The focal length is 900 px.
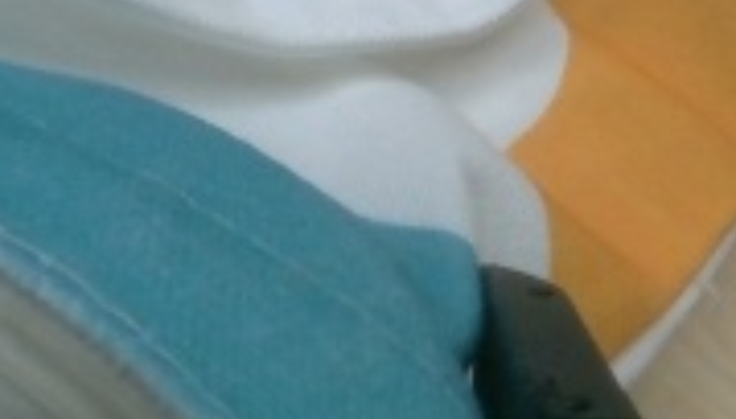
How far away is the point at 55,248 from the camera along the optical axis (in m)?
0.08

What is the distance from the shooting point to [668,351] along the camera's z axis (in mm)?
186

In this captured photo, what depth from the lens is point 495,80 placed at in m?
0.21

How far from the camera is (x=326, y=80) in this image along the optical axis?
19.4 cm

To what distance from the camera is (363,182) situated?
173 mm

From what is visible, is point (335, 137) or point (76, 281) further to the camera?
point (335, 137)

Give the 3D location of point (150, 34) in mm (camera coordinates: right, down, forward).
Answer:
(-44, -35, 184)

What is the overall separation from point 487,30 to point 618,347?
0.08 m

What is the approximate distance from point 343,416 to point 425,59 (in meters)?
0.14

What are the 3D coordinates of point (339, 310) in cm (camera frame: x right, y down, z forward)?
(-0.3, 1.0, 8.4)

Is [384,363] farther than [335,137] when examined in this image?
No

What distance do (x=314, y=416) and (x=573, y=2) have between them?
0.603ft

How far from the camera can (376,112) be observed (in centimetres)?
18.8

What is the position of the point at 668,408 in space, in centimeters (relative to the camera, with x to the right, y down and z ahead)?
(6.0, 4.0, 17.8)

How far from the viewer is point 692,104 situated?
0.733ft

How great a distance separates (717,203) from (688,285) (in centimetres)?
2.5

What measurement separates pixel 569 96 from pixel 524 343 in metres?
0.14

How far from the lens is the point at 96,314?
2.92 inches

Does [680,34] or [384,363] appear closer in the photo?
[384,363]

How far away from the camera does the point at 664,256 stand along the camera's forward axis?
0.19 m
